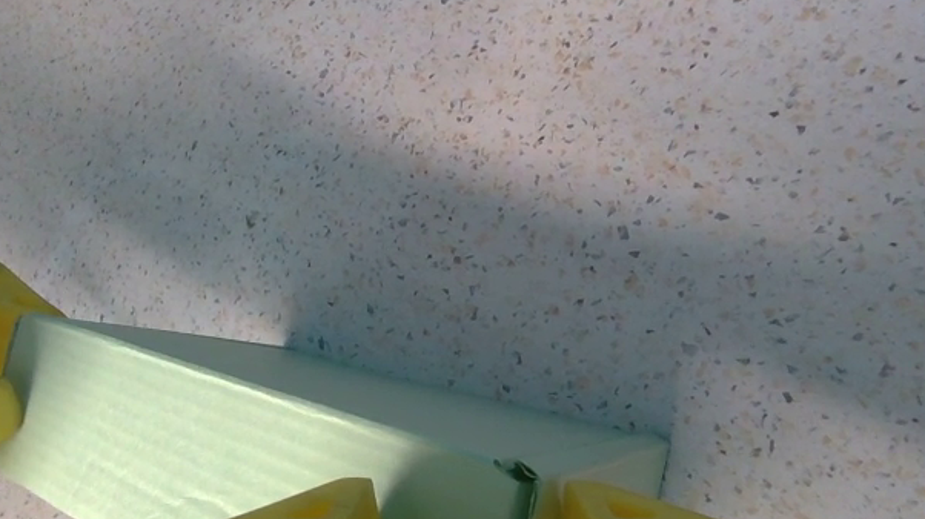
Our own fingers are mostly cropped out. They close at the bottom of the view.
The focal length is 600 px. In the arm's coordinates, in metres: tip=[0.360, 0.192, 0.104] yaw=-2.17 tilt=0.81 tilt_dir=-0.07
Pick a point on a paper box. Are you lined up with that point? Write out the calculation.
Paper box: at (157, 435)
Going straight down, the gripper lands at: (467, 510)
Error right in the picture ≈ -0.074 m
Error up in the picture ≈ 0.010 m
Picture right, in the arm's axes = (cos(yaw), sin(yaw)) = (cos(-2.17), sin(-2.17)) = (-0.564, -0.826)
Picture up, in the arm's axes = (-sin(yaw), cos(yaw)) = (0.826, -0.564)
Move = error right × picture right + error up × picture up = -0.074 × (-0.564, -0.826) + 0.010 × (0.826, -0.564) = (0.050, 0.055) m
Goal = tip + move = (0.360, 0.192) + (0.050, 0.055) = (0.410, 0.247) m
Length of the move = √(0.050² + 0.055²) = 0.074 m
Lined up (within 0.02 m)? 0.074 ≥ 0.02, so no
